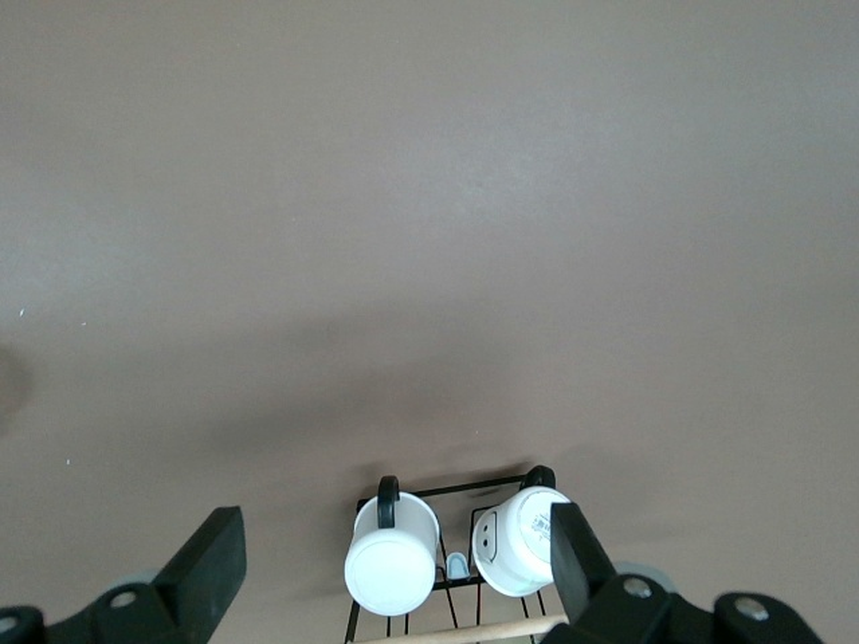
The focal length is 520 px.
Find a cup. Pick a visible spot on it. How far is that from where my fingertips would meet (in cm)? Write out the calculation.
Where the fingertips would meet: pixel (398, 513), depth ≈ 16.4 cm
Cup: pixel (389, 569), depth ≈ 48.6 cm
Forward = object depth − fingertip depth = 48.6 − 16.4 = 32.2 cm
Right of the fingertips ≈ -3.0 cm
Down from the fingertips ≈ 17.1 cm
Distance = √(forward² + right² + down²) = √(32.2² + (-3.0)² + 17.1²) = 36.6 cm
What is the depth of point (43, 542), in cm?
63.8
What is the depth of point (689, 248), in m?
0.58
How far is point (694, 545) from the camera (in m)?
0.65
